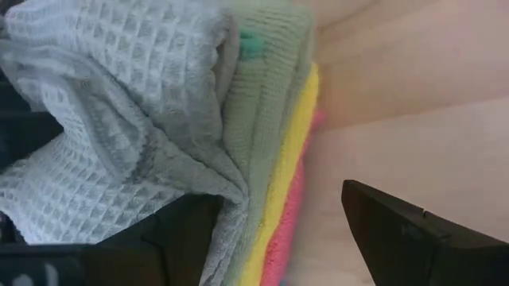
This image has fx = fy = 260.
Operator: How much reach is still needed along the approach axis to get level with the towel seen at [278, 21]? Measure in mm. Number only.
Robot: 15
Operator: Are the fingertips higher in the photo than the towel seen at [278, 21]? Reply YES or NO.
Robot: NO
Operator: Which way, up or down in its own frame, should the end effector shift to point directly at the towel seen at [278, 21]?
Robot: up
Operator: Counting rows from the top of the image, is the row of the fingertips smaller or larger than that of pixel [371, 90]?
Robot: larger
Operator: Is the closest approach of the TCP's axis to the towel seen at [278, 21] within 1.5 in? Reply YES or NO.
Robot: NO
